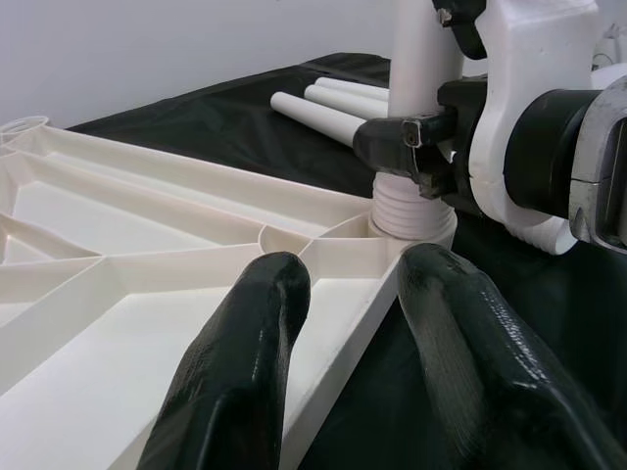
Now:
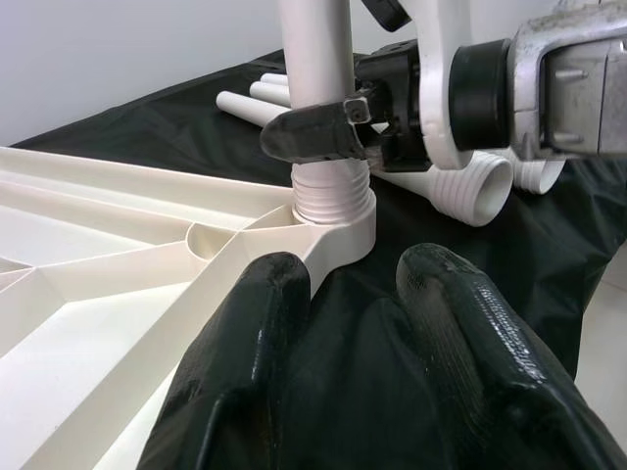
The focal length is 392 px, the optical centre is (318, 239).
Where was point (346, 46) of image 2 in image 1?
[456, 63]
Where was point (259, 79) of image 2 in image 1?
[313, 83]
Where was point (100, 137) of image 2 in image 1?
[155, 127]
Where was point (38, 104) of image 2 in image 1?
[96, 90]
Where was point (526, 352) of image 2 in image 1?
on the gripper
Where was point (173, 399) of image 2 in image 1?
on the gripper
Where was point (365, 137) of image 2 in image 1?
moved
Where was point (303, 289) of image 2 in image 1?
on the gripper
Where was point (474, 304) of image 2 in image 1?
on the gripper
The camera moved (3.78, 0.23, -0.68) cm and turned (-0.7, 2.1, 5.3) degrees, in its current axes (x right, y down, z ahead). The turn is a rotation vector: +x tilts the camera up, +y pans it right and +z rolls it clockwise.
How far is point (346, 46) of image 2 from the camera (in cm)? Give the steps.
In image 1: (456, 63)
Lens distortion: small
With the camera's turn undone = (456, 63) rotated by (0.7, -2.1, -5.3) degrees = (424, 48)
Shift in x = 424 - 346 = 78 px
Pixels from centre = 424 - 318 = 106 px
Depth = (focal length * move right - pixels from centre * move ahead) / shift = (392 * 3.78 - 106 * (-0.68)) / 78 = (1481.76 - (-72.08)) / 78 = 1553.84 / 78 = 19.9 cm
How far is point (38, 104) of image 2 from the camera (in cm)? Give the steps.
In image 1: (96, 90)
Lens distortion: too large to triangulate
Estimated depth ≈ 51.6 cm
